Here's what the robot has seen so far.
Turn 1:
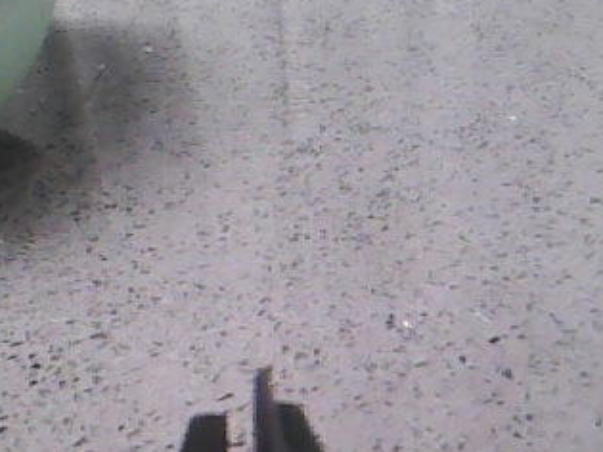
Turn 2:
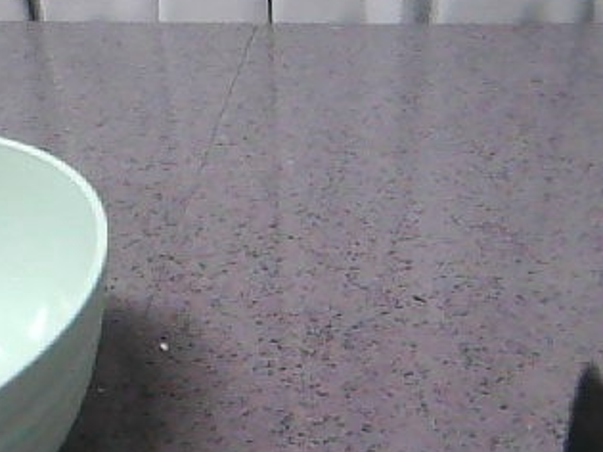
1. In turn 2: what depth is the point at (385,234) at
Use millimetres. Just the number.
473
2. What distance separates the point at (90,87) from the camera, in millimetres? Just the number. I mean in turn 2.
631
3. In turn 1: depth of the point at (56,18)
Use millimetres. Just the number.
403
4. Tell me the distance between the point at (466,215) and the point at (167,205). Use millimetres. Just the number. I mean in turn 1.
84
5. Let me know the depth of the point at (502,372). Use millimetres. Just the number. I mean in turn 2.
386
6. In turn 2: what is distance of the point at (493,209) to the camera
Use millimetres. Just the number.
491
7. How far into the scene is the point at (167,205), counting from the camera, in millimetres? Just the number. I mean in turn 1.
270
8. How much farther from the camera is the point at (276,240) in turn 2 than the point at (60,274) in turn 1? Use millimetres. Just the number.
224
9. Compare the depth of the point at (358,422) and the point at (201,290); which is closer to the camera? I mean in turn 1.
point at (358,422)
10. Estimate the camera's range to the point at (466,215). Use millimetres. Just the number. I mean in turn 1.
258
